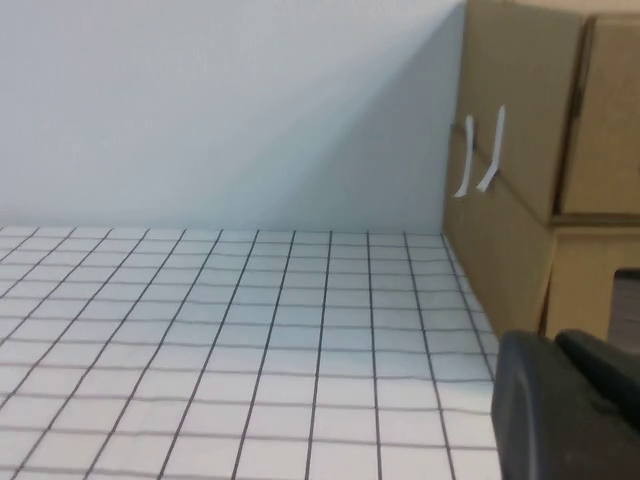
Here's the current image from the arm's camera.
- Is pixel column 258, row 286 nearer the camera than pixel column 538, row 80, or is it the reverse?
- Pixel column 538, row 80.
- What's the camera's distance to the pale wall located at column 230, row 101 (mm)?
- 737 millimetres.
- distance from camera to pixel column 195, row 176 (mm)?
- 778 millimetres.
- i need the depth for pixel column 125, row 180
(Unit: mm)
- 783 millimetres.
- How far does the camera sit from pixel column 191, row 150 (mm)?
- 764 millimetres.
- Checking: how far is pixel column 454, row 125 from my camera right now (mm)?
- 734 millimetres.
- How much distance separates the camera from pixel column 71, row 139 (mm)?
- 764 millimetres.
